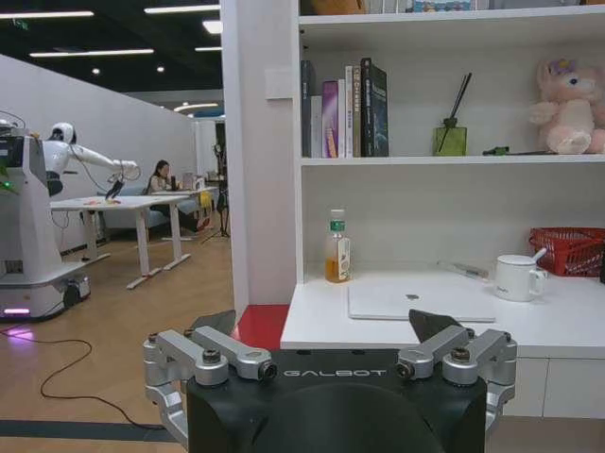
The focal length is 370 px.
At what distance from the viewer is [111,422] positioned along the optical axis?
5.275 ft

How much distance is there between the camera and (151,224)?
5.362 metres

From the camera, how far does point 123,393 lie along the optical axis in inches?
71.48

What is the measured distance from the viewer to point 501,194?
46.62 inches

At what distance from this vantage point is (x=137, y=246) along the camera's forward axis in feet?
15.292

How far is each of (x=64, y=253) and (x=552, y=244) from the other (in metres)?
5.064

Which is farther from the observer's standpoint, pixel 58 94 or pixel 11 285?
pixel 58 94

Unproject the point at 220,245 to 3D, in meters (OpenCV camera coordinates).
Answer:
(-1.117, 0.179, 4.929)

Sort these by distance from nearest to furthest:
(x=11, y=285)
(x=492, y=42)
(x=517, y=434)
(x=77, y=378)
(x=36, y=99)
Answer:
(x=517, y=434), (x=492, y=42), (x=77, y=378), (x=11, y=285), (x=36, y=99)

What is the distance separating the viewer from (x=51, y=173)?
2.839m

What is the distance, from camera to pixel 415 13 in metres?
0.887

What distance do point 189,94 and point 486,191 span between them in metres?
5.478

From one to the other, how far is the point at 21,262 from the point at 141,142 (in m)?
3.482

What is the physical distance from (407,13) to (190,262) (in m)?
3.682

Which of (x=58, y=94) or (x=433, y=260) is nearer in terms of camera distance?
(x=433, y=260)

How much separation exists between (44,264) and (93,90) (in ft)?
7.888

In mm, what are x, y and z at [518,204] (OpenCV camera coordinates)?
(685, -90, 1186)

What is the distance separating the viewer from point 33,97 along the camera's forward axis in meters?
4.042

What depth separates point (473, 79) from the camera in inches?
44.19

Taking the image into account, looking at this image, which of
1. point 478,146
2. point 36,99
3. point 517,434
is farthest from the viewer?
point 36,99

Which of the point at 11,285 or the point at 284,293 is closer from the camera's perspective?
the point at 284,293

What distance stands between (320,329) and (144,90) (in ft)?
20.117

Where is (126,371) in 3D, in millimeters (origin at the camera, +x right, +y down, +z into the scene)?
(-972, 757, 2003)
